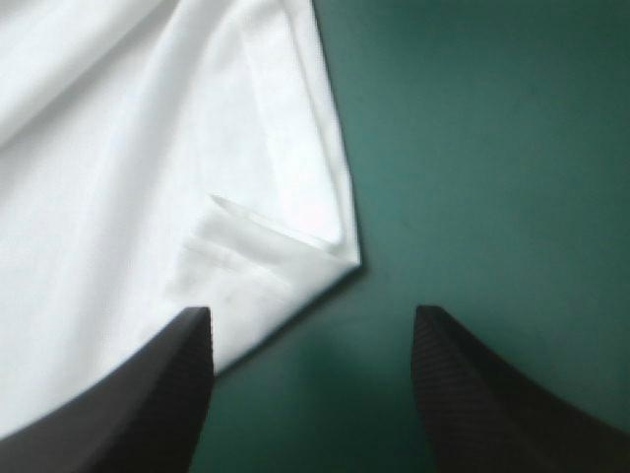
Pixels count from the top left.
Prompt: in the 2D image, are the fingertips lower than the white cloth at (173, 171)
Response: Yes.

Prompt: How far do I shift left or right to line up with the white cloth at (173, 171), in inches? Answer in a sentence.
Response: To line the gripper up with the white cloth at (173, 171), it needs to move 2.2 inches left.

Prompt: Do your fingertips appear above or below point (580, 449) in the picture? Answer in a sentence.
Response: The fingertips appear above point (580, 449) in the picture.

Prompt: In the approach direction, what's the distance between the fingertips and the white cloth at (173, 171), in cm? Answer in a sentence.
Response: The fingertips would come level with the white cloth at (173, 171) after a forward move of 8.9 centimetres.

